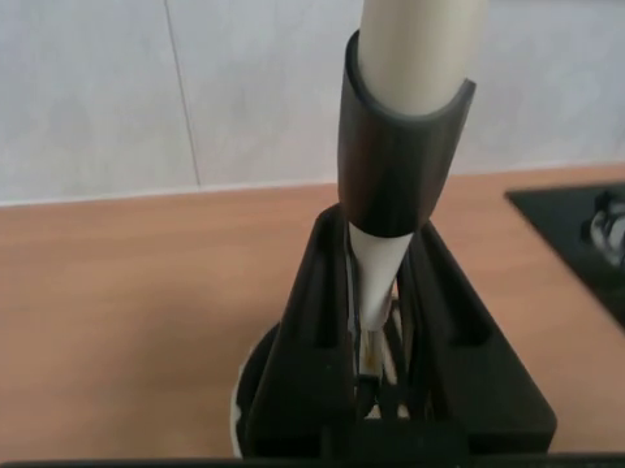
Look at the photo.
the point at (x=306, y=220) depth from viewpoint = 24.2 in
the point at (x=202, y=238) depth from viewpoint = 22.7 in
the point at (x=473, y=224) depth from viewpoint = 23.8 in
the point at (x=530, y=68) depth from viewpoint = 24.7 in
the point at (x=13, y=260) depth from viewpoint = 20.7 in
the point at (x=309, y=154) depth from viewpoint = 27.5 in
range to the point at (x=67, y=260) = 20.8 in
